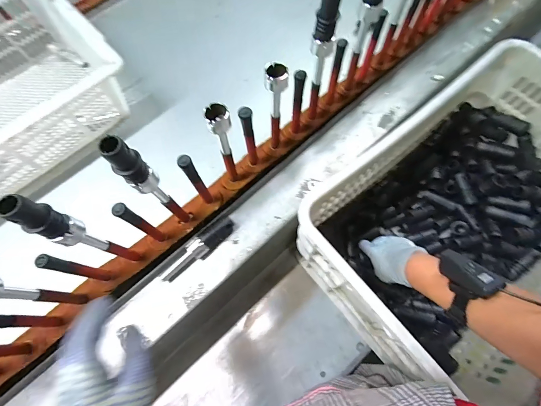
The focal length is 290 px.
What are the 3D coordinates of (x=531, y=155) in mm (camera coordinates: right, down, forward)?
(558, -102, 620)

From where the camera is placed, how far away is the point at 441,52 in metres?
0.673

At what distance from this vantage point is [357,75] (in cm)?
60.6

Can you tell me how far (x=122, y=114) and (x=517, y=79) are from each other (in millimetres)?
826

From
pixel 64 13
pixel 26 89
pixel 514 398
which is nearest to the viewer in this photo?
pixel 514 398

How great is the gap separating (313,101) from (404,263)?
330 millimetres

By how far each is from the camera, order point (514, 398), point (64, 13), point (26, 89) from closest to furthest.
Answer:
point (514, 398) < point (64, 13) < point (26, 89)

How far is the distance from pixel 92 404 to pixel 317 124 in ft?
1.767

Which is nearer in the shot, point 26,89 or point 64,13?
point 64,13

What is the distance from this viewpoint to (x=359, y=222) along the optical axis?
65.2 cm

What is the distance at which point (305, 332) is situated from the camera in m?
0.635

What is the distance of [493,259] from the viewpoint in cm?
58.0

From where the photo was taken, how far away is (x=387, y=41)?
596mm

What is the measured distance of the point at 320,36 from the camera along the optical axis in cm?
40.8

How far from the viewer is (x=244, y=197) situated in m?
0.544

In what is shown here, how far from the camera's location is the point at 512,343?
0.322m

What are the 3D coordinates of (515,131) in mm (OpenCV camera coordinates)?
(520, -151, 615)

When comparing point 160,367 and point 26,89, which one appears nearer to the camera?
point 160,367

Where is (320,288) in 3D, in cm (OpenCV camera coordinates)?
(11.3, 19.3, 65.6)

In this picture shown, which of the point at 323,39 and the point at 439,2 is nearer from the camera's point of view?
the point at 323,39

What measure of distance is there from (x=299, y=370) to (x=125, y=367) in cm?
42.6

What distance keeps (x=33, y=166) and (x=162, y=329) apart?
17.20 inches

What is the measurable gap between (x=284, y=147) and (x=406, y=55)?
38.5cm
